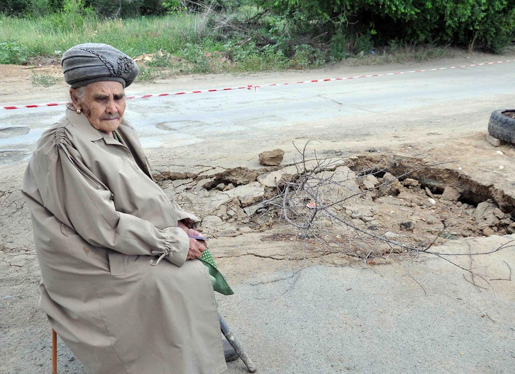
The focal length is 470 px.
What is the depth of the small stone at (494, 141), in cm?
632.0
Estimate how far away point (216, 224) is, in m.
4.664
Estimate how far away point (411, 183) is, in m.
5.672
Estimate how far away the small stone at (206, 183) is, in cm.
545.7
